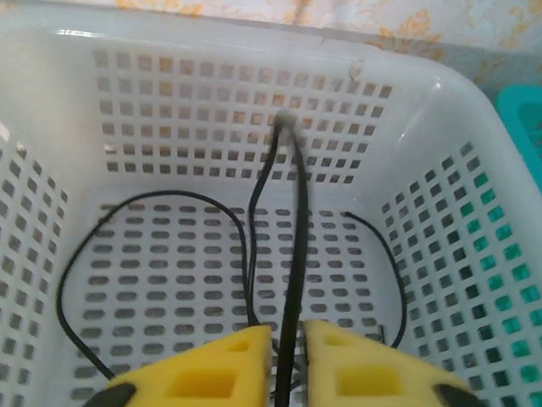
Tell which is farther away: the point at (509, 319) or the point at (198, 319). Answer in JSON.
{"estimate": "point at (198, 319)"}
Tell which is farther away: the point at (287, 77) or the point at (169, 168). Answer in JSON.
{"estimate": "point at (169, 168)"}
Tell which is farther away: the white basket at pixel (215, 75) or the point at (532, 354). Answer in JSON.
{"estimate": "white basket at pixel (215, 75)"}
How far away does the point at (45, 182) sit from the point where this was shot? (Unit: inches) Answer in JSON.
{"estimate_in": 8.1}
